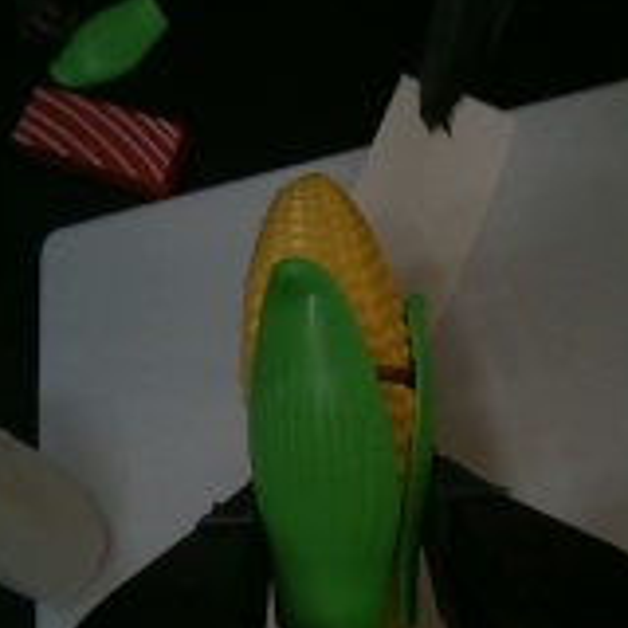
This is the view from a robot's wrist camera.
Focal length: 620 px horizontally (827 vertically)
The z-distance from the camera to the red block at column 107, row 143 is 268 mm.
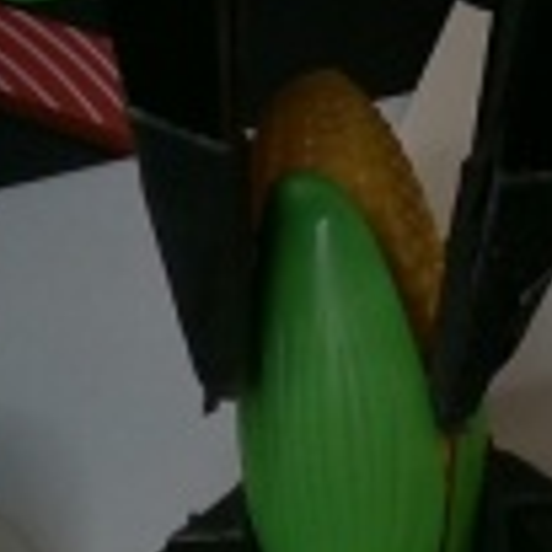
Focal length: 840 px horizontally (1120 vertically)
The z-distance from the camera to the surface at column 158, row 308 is 251 mm.
